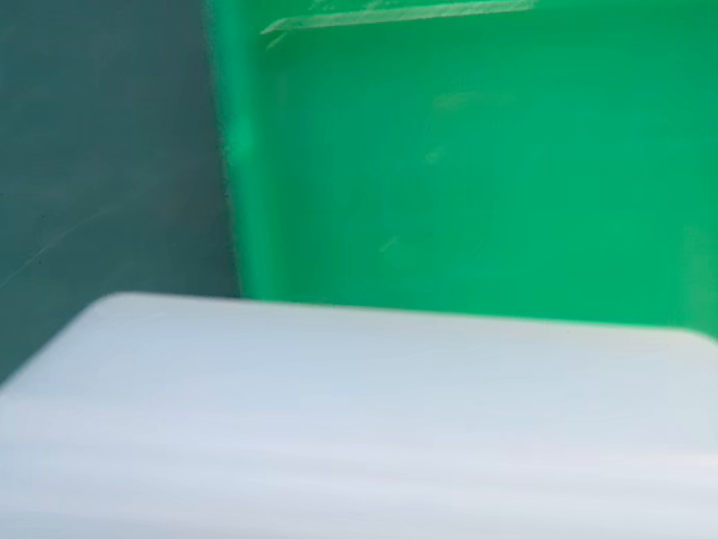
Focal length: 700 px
the spot at <3, 145> camera range: 29.5 cm
point-to-point distance the spot at <446, 142>–the spot at <42, 109>: 16.8 cm
the spot at <100, 281> depth from viewpoint: 29.6 cm
depth of the spot at <42, 109>: 29.6 cm
the spot at <281, 13> distance from the spot at <100, 281>: 12.7 cm
